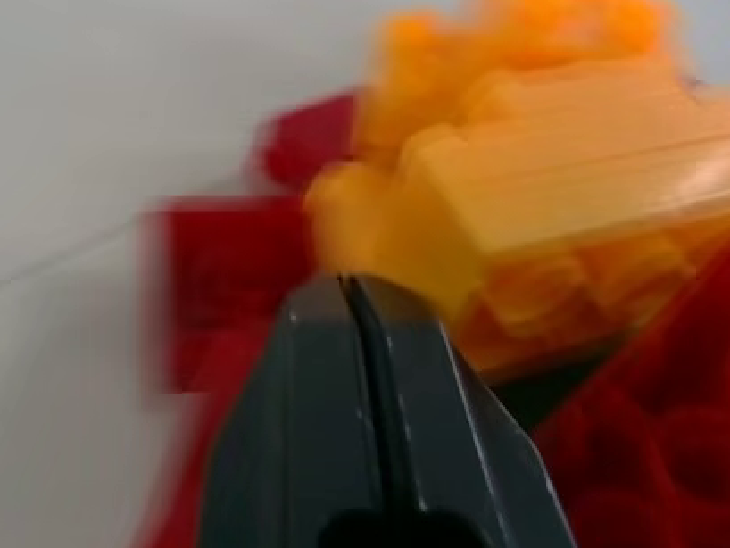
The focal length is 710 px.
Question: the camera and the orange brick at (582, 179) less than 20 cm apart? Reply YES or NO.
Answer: YES

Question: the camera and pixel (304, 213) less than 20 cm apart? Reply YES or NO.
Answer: YES

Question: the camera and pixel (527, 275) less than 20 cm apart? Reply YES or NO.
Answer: YES

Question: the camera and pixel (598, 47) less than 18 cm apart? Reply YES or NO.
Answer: YES

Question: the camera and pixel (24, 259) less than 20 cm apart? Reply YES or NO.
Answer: YES

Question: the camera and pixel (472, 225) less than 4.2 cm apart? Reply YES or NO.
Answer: NO

